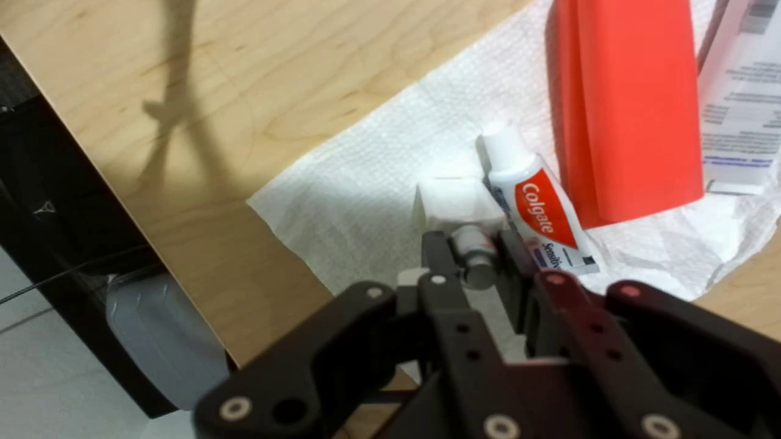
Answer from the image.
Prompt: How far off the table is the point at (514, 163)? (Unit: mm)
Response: 19 millimeters.

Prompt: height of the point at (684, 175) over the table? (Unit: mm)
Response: 42 millimeters.

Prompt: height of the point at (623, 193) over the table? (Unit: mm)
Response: 41 millimeters.

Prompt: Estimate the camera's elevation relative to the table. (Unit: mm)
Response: 211 millimeters.

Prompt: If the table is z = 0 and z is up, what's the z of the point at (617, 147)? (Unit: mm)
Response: 40 millimeters.

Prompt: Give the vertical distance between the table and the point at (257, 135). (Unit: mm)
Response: 0 millimeters.

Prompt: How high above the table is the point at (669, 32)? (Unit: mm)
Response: 41 millimeters.

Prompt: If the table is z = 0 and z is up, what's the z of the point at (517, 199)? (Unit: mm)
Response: 19 millimeters.

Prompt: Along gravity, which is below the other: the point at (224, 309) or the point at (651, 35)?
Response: The point at (224, 309).

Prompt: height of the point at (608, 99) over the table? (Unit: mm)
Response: 39 millimeters.

